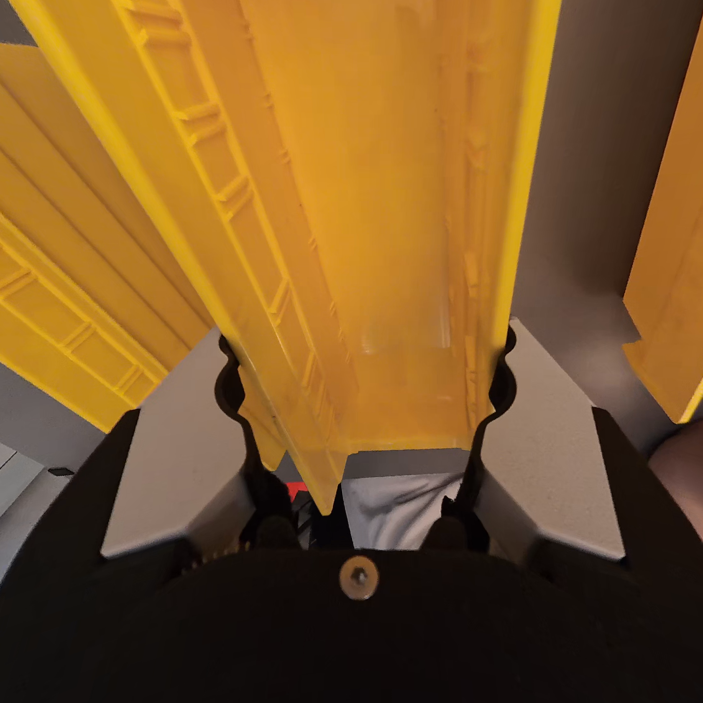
(1) Estimate the distance between the camera and the spot at pixel (126, 211).
Solution: ~7.9 inches
(2) camera distance: the spot at pixel (199, 401) less than the spot at pixel (535, 231)?
Solution: yes
(3) Let me know the depth of the spot at pixel (627, 411).
Solution: ~12.0 inches
(4) For this image, determine the depth of the spot at pixel (88, 241).
Solution: ~6.9 inches
